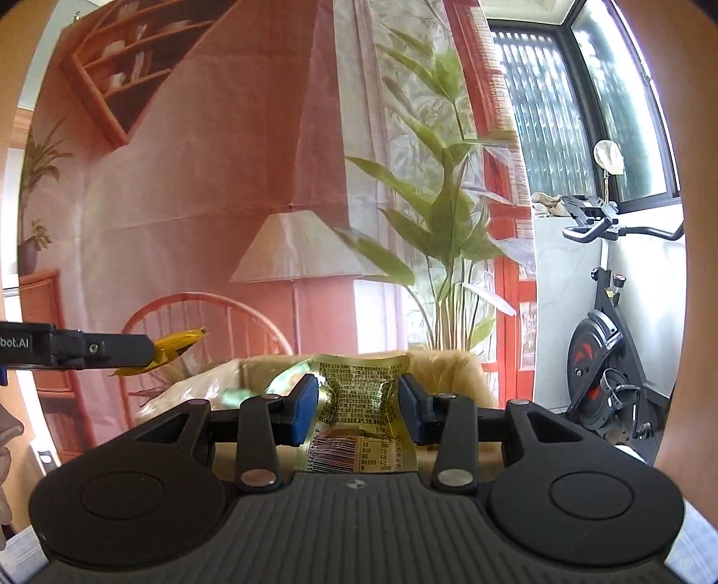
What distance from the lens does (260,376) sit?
413 mm

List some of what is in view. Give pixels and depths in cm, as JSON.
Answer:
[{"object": "tall plant", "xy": [444, 211], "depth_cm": 60.4}, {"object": "open carton", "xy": [449, 373], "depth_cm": 36.0}]

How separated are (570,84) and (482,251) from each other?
5.837 feet

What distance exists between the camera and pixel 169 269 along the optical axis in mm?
564

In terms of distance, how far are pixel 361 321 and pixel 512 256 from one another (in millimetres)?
333

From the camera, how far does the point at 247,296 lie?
585 millimetres

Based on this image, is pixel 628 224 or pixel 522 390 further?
pixel 628 224

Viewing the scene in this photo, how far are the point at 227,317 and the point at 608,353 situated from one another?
1.230 m

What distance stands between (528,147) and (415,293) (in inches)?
61.27

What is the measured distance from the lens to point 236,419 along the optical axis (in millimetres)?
86

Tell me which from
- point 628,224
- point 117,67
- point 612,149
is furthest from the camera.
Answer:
point 612,149

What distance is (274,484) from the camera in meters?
0.056

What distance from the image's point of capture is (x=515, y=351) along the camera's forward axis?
0.644 m

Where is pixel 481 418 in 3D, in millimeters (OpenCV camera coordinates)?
(36, 34, 88)

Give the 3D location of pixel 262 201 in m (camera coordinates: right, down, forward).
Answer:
(-0.170, -0.179, 0.570)

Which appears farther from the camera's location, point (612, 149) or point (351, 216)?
point (612, 149)

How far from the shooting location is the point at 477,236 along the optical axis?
612 mm

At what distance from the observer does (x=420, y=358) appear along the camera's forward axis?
377mm
